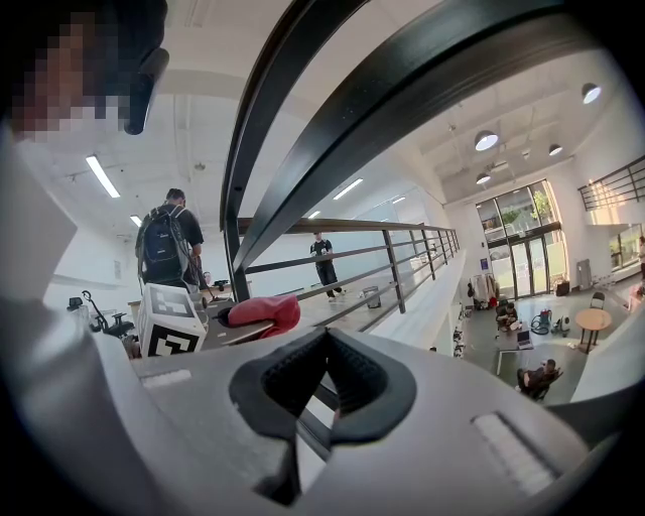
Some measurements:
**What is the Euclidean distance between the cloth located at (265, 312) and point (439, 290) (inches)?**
84.7 in

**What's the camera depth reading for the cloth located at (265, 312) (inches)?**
9.0 in

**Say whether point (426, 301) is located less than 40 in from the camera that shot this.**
no

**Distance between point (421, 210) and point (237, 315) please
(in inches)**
186.0 in

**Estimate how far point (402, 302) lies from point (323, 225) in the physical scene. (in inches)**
40.9 in

